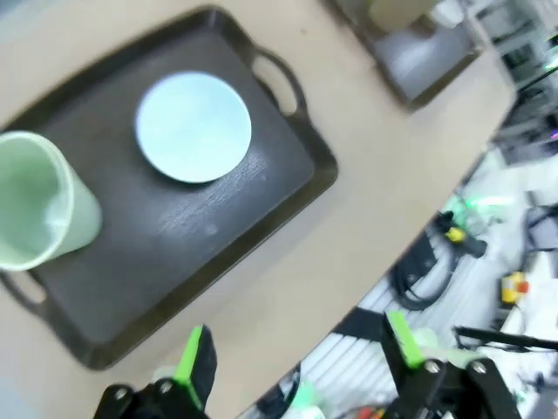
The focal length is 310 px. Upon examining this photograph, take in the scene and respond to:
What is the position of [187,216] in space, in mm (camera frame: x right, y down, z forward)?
(-108, -13, 338)

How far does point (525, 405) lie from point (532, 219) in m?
1.442

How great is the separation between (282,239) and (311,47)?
0.285 metres

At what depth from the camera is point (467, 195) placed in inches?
30.02

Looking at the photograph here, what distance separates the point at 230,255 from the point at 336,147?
211 mm

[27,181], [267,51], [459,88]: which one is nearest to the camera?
[27,181]

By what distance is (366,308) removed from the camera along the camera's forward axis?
2.004 feet

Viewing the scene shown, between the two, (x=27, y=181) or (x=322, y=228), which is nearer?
(x=27, y=181)

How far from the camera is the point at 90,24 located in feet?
0.947

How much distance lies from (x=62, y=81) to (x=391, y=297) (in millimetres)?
694

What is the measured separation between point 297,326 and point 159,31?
0.408 metres

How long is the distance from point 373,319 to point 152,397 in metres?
0.588

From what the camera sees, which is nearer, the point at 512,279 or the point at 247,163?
the point at 247,163

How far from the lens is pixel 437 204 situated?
50.7 cm

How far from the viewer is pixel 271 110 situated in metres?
0.385

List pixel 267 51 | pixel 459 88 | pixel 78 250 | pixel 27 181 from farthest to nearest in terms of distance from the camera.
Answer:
pixel 459 88 > pixel 267 51 > pixel 78 250 > pixel 27 181

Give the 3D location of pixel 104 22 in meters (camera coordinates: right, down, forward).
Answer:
(-0.231, -0.263, 0.296)

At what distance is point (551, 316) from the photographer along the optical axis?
2.546ft

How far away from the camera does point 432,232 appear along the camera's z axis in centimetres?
69.6

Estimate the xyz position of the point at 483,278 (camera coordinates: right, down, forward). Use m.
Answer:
(0.590, 0.152, 0.798)

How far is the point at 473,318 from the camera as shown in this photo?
77.9cm

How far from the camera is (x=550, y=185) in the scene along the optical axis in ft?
1.868

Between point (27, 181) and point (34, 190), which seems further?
point (34, 190)
